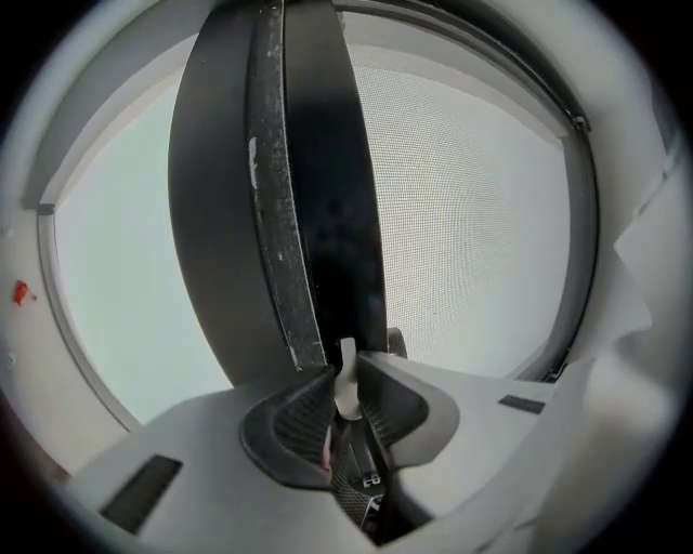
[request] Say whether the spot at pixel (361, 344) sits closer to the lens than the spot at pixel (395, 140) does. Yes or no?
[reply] Yes
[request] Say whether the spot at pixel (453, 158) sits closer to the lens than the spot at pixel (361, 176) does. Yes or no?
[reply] No
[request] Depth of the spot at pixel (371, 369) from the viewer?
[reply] 85 mm
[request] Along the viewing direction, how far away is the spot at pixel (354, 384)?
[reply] 101 mm
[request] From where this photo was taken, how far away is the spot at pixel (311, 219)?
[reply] 88 mm
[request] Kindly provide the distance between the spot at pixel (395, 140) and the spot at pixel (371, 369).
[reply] 302 mm
